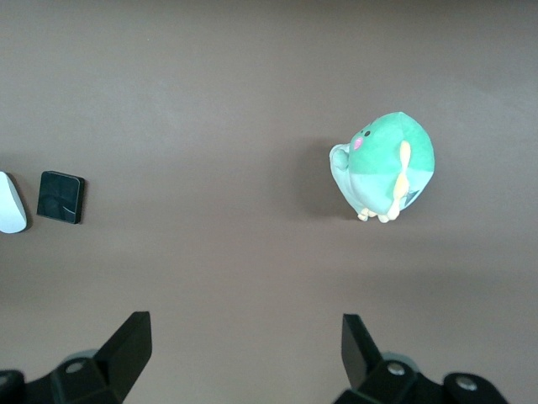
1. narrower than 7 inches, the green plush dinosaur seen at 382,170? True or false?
true
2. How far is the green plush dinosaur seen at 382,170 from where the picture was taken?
15.3 inches
